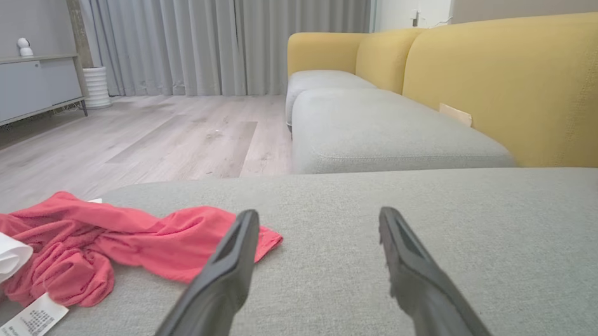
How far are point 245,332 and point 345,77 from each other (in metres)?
2.249

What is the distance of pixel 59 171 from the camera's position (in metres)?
1.607

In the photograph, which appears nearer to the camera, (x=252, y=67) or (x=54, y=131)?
(x=54, y=131)

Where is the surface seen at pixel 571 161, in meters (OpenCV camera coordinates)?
(0.662, -0.017, 0.702)

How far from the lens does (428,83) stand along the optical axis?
140.4 centimetres

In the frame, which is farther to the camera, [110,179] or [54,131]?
[54,131]

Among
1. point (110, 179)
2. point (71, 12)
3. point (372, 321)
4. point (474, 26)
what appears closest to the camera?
point (372, 321)

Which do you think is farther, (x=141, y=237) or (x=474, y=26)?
(x=474, y=26)

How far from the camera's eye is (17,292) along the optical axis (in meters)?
0.259

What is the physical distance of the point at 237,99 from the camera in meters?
3.616

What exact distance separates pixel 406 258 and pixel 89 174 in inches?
71.43

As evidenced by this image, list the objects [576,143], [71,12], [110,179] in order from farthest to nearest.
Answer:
[71,12]
[110,179]
[576,143]

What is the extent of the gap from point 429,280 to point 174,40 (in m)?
4.170

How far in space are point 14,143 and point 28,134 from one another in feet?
0.749

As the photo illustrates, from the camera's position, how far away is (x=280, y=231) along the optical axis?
1.175 ft

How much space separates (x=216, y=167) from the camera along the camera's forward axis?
161.3 cm

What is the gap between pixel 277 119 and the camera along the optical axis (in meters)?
2.661

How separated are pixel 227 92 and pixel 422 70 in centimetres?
286.6

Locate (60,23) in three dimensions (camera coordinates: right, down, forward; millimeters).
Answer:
(-2231, -1354, 3031)

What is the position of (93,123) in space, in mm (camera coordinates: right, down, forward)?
(-1623, -346, 2532)

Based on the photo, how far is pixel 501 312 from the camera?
24.2 centimetres

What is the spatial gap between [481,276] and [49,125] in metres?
3.075

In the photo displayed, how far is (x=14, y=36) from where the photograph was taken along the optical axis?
2.506 metres
